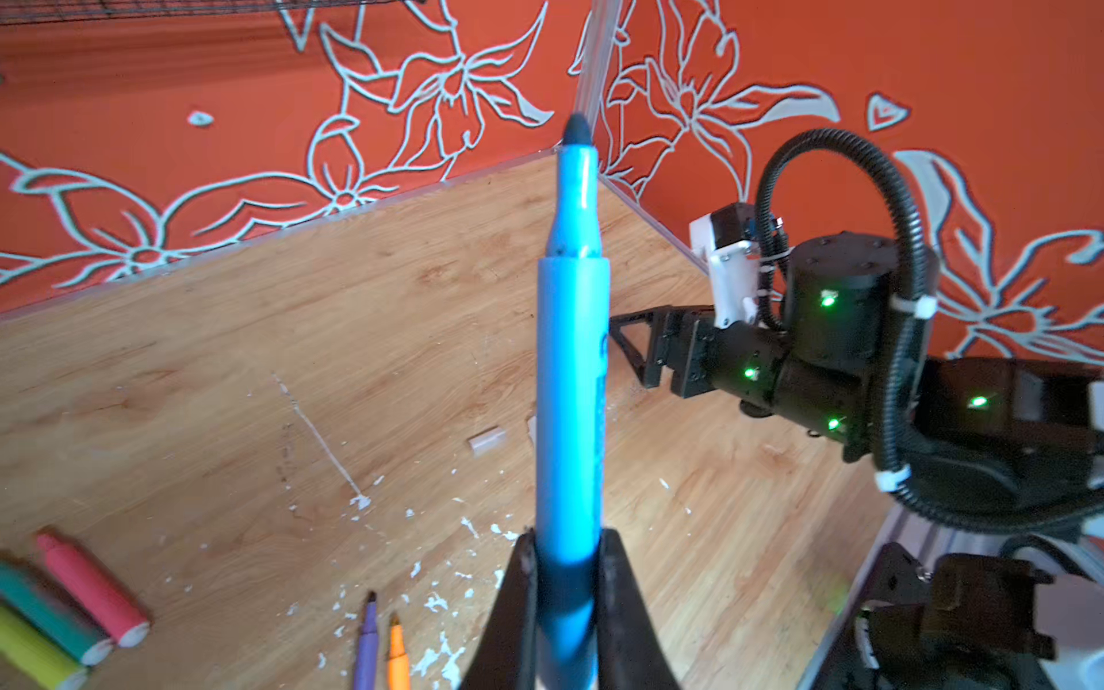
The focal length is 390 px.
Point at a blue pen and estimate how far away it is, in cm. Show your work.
Location: (572, 271)
Edge pixels: (537, 400), (604, 402)
Size in the image = √((604 − 537)² + (402 − 400)²) = 67 px
Real size ≈ 1.3 cm
Depth = focal length × real size ÷ size in the image = 390 × 1.3 ÷ 67 = 7.6 cm
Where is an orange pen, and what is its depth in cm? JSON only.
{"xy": [397, 657], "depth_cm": 29.2}
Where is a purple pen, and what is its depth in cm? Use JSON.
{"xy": [370, 636], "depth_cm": 29.6}
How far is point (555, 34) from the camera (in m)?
0.628
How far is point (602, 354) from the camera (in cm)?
7.5
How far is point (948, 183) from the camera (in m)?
0.426
